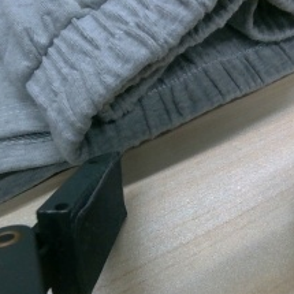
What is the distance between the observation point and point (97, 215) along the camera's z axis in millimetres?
75

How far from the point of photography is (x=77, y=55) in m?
0.11

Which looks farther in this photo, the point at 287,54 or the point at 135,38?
the point at 287,54

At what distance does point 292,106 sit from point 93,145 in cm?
8.6

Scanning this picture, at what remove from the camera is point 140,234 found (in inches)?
4.09

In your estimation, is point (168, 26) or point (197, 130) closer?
point (168, 26)

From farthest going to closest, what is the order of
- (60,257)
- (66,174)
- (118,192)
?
(66,174) → (118,192) → (60,257)

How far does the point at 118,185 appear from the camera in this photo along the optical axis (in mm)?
88

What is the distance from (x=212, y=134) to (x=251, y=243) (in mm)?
46

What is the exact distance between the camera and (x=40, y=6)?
11.9cm

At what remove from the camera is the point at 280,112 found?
0.12 m

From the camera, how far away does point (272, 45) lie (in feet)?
0.42

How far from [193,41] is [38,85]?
5.7 centimetres

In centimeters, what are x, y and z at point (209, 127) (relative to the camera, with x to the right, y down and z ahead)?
(2.7, -0.8, 12.3)

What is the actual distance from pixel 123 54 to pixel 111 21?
18mm

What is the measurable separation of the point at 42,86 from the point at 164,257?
7.2cm

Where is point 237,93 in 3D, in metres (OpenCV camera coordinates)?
(0.037, -0.022, 0.119)

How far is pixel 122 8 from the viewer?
104 mm

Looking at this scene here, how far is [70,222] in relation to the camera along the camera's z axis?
64 millimetres

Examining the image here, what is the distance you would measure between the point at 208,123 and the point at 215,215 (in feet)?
0.13

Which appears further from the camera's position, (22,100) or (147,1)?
(22,100)

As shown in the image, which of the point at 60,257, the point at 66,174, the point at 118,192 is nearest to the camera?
the point at 60,257

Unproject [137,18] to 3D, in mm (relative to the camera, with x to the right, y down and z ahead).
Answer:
(-3, -42, 99)
